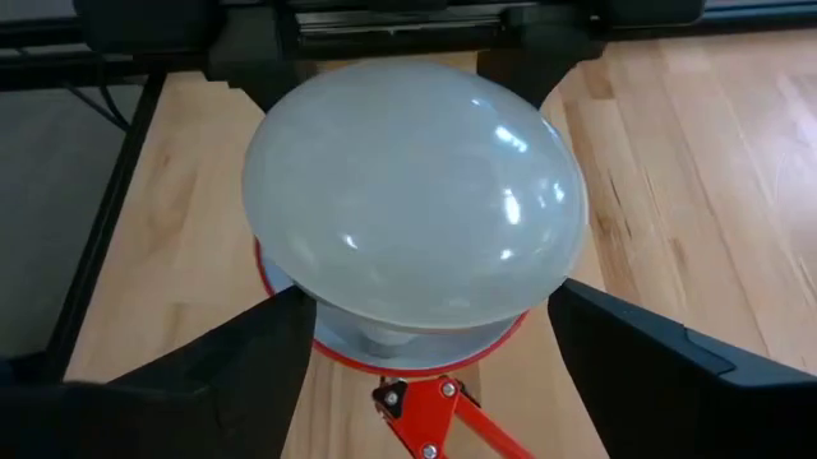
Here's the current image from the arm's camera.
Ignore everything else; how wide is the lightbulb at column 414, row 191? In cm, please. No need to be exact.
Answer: 8
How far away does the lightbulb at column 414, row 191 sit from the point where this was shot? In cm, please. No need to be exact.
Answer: 9
